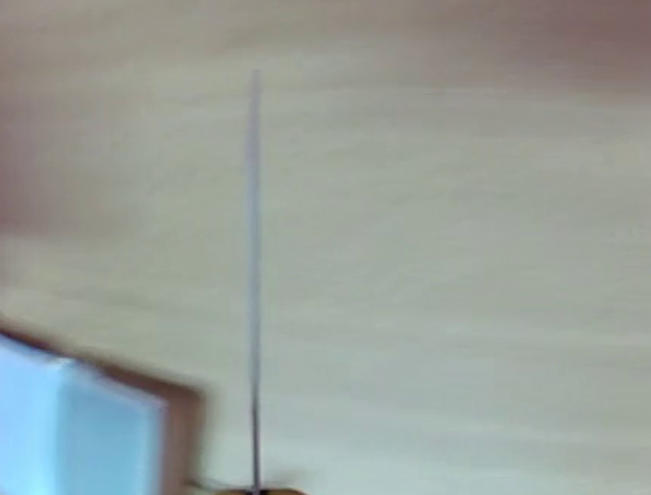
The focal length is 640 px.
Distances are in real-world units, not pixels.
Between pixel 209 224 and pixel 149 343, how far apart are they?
6.4 centimetres

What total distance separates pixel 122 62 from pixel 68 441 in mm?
189

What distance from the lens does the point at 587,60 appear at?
0.688ft

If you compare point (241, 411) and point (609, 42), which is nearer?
point (609, 42)

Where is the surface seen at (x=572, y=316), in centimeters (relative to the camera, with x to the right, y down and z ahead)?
(9.1, 2.6, 21.7)

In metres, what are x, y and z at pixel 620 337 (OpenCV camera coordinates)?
(0.109, 0.034, 0.211)

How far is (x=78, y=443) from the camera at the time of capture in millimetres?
285

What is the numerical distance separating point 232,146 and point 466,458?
0.520 ft

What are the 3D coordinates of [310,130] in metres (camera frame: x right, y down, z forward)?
(-0.006, -0.046, 0.248)

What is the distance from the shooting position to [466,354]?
231 mm

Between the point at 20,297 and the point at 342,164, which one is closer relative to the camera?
the point at 342,164

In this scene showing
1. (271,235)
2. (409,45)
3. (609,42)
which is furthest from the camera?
(271,235)

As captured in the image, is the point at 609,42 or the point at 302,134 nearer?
the point at 609,42

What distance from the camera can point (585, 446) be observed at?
216 mm

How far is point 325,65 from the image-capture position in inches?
9.63

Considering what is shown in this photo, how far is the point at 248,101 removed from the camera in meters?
0.26

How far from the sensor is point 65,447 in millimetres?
289

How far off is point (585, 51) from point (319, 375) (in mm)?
162

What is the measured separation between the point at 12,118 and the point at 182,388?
0.17m

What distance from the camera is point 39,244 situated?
0.30 metres

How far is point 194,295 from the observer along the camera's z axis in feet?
0.89

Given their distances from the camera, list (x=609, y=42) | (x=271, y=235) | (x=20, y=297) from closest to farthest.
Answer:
(x=609, y=42), (x=271, y=235), (x=20, y=297)

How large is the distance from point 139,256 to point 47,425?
0.11 meters
